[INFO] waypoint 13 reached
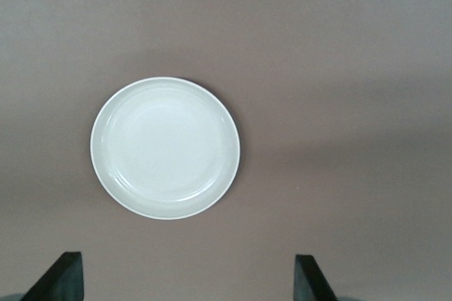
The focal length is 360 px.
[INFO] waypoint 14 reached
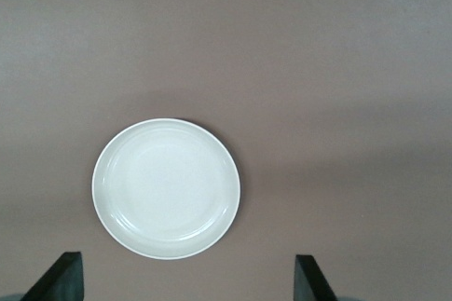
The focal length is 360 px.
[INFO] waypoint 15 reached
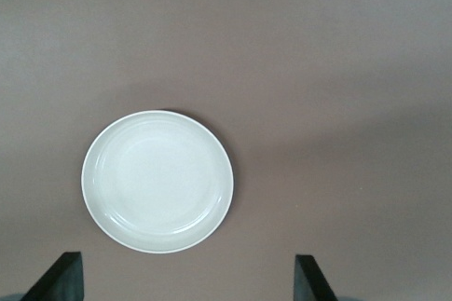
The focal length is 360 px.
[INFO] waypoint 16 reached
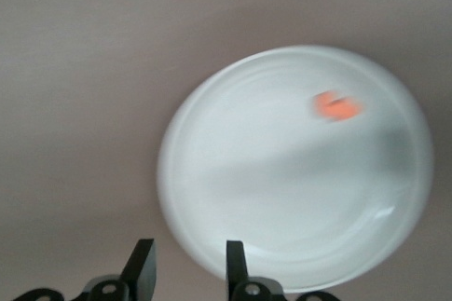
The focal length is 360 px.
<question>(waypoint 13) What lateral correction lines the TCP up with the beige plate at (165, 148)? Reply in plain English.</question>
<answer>The lateral move that lines the hand up with the beige plate at (165, 148) is 2.2 inches left.</answer>
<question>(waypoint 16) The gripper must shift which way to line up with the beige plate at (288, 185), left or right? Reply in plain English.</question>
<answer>To bring the tool in line with the beige plate at (288, 185), nudge it right.</answer>
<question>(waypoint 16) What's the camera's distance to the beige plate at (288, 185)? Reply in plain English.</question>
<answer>The beige plate at (288, 185) sits 11.6 inches from the camera.</answer>
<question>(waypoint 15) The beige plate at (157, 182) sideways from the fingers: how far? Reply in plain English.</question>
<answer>Laterally, the beige plate at (157, 182) lies away from the gripper tips by 2.6 inches left.</answer>
